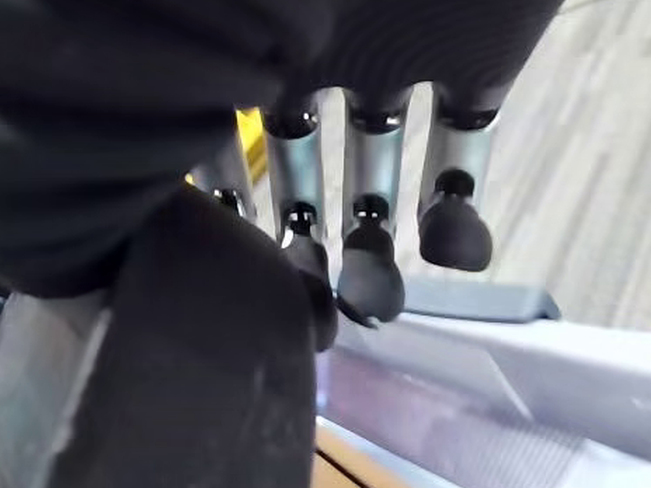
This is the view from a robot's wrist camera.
### How far is it from the surface at column 232, row 118 over to the surface at column 627, row 90, in mm? A rough figure will do. Digits only.
1082

### Would you say the surface at column 535, row 387 or the surface at column 135, row 154 is farther from the camera?
surface at column 535, row 387

### Which of these is closer to the viewer: the surface at column 232, row 118 or the surface at column 307, row 173?
surface at column 232, row 118

### depth of the surface at column 282, row 398
Give it in mm. A rough figure will do. Digits only.
75

### Tell me how far into the scene the surface at column 627, row 90 sits, measured from the camera. Give it in mm. A rough figure will do. Digits only.
924

### What is the distance between the camera and the surface at column 237, row 370, in mm? A rough figure will do. Digits only.
70

